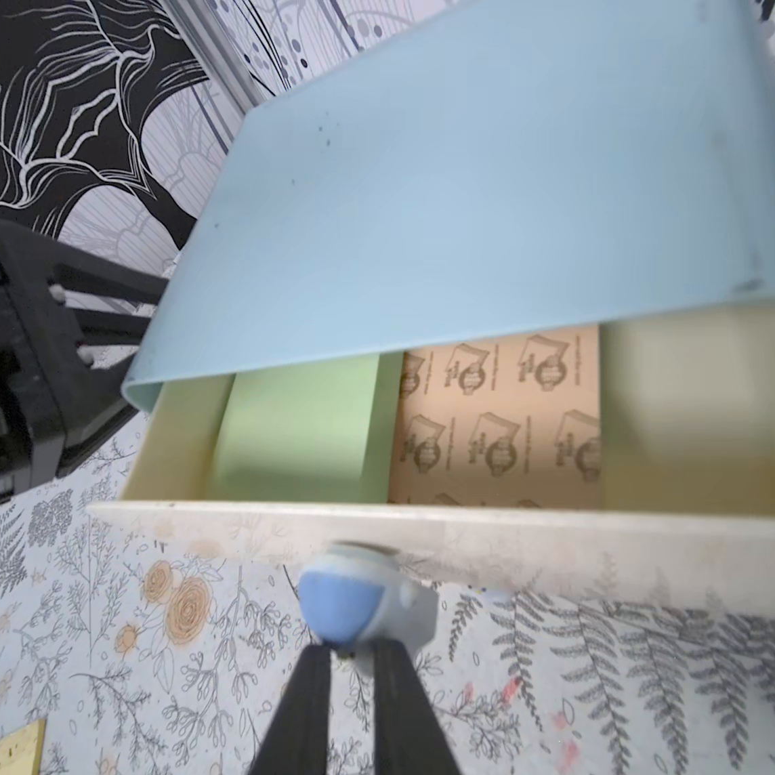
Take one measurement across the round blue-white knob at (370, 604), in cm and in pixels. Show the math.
True size ≈ 3.3 cm
Edges: (297, 587), (436, 620)
Size in the image = √((436 - 297)² + (620 - 587)²) = 143 px
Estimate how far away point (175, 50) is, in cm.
56.2
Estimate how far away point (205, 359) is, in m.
0.132
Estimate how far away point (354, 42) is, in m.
0.464
